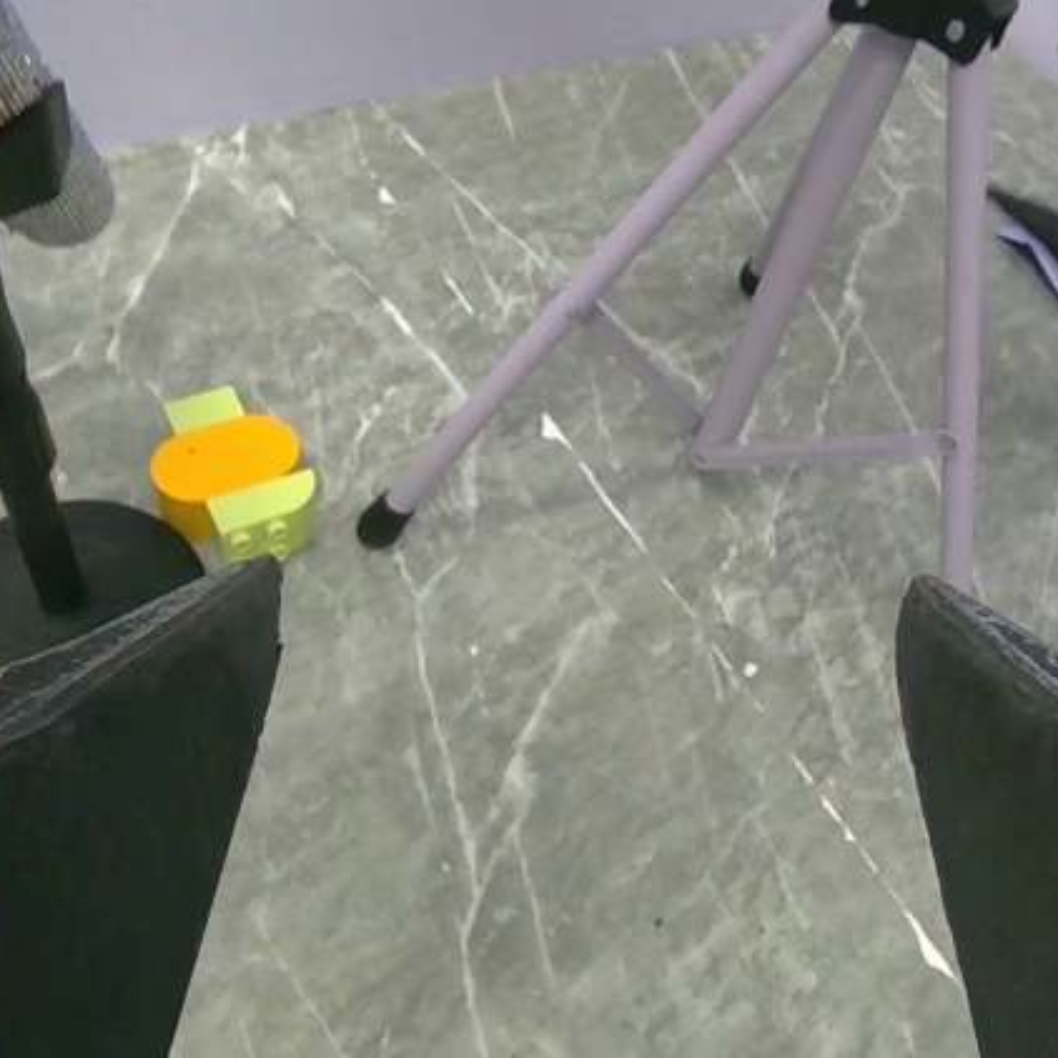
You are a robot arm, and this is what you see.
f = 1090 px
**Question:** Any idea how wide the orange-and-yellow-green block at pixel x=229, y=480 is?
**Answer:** I'd put it at 7.3 centimetres.

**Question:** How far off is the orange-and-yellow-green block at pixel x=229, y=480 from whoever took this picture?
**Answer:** Estimated at 46.9 centimetres.

